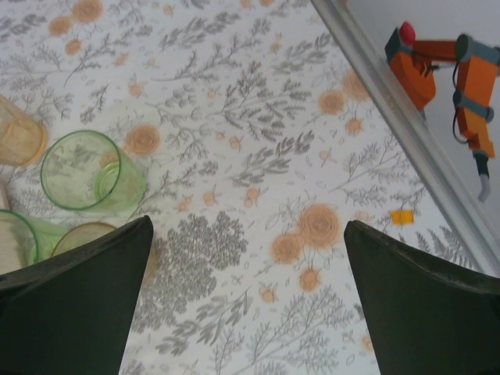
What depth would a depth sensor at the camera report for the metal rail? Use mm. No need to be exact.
Approximately 318 mm.
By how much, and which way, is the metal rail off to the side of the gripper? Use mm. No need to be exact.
Right 239 mm.
